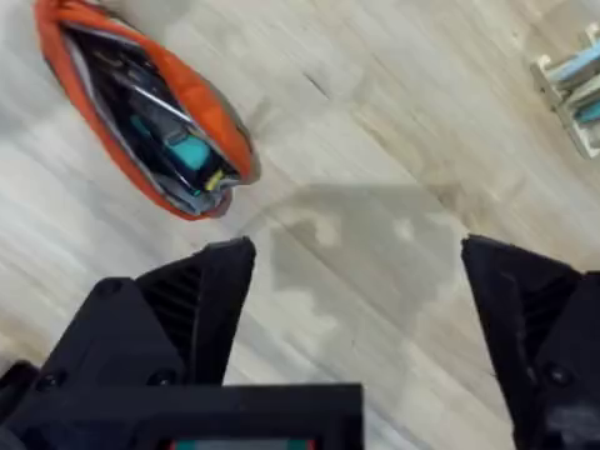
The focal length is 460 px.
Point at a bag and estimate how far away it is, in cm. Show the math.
Position in the image: (99, 113)
Endpoints: (96, 134), (183, 62)
Apparent size = sqrt((183 - 96)^2 + (134 - 62)^2) = 113 px
Real size: about 9.2 cm
Distance = focal length * real size / apparent size = 460 * 9.2 / 113 = 37.5 cm
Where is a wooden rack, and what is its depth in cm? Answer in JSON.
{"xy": [566, 115], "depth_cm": 50.4}
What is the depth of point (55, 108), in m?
0.448
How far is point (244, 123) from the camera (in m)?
0.473
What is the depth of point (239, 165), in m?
0.405
